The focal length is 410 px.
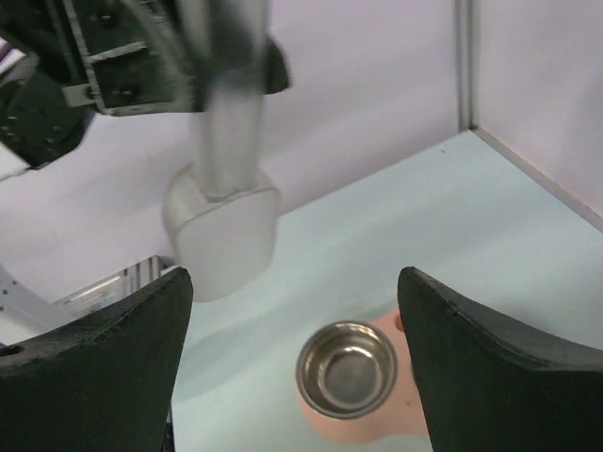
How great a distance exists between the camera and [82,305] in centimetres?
83.2

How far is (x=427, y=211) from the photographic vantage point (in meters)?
0.733

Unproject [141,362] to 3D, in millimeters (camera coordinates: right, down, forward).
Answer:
(-40, 35, 102)

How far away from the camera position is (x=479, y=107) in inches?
32.23

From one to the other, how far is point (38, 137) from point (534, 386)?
0.310 metres

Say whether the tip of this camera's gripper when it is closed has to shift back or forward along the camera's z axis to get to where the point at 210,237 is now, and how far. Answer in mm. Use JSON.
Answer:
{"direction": "forward", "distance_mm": 47}

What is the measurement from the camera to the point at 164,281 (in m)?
0.126

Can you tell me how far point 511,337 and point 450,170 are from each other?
754mm

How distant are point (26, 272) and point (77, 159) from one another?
0.966 ft

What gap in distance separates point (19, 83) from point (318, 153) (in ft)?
2.019

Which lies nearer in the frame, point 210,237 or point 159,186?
point 210,237

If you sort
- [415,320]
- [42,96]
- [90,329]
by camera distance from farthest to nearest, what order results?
[42,96] → [415,320] → [90,329]

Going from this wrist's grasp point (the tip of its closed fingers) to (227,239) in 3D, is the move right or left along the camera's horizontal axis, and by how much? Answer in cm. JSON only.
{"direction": "left", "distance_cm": 3.3}

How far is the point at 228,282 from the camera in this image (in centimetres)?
23.3

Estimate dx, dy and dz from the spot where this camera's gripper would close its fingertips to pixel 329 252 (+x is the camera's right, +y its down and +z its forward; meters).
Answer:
(0.053, 0.030, 0.587)

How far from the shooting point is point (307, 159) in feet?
2.690

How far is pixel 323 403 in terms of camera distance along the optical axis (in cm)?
53.4

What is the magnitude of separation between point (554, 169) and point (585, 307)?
253 mm

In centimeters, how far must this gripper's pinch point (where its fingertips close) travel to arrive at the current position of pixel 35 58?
22.1

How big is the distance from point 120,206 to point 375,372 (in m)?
0.549

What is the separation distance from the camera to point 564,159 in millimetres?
654

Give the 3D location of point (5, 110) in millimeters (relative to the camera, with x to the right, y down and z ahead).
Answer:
(-192, -75, 256)

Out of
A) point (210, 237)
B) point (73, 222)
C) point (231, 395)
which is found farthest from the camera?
point (73, 222)

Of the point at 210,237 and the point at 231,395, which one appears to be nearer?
the point at 210,237

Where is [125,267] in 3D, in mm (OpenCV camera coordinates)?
(-380, 91, 868)

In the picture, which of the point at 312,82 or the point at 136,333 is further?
the point at 312,82

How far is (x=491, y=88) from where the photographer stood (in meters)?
0.754
